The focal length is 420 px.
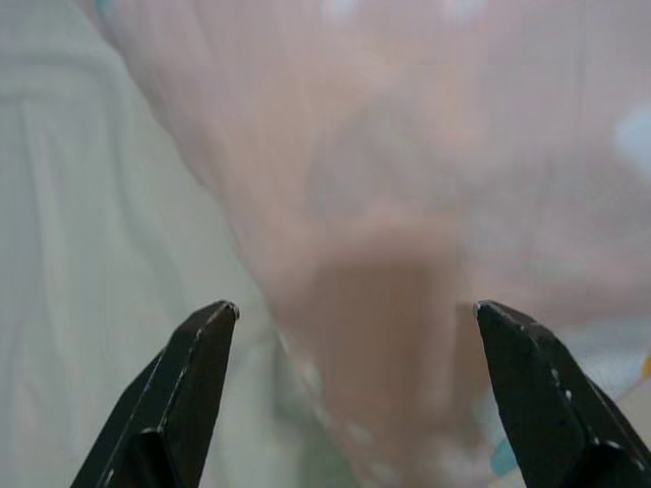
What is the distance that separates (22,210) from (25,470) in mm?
190

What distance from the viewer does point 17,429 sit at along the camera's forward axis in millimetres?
275

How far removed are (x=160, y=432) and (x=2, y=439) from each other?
0.302 metres

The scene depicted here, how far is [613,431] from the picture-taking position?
0.222 ft

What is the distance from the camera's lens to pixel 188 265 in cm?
25.4

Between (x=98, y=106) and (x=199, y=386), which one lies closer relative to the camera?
(x=199, y=386)

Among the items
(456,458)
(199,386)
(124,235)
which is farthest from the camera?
(124,235)

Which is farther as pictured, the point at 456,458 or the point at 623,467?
the point at 456,458

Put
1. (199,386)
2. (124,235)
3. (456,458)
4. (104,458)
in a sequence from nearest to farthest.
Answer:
(104,458), (199,386), (456,458), (124,235)

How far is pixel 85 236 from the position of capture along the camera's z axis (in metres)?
0.298

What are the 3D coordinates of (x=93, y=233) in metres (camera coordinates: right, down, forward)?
(-0.170, -0.007, 0.296)

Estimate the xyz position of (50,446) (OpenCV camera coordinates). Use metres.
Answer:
(-0.179, 0.131, 0.263)

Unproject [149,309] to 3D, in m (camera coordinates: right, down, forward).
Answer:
(-0.115, 0.042, 0.263)

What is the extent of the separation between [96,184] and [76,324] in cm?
10.3

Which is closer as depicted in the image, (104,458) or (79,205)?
(104,458)

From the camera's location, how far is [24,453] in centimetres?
26.8

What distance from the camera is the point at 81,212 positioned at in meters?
0.305

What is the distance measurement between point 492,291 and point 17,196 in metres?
0.374

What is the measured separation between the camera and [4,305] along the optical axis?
0.308 m

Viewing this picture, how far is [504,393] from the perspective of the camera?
9.6cm

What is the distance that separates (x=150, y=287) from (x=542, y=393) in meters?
0.244

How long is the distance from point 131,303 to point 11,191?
17.2 centimetres

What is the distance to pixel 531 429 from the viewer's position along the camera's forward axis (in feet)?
0.271
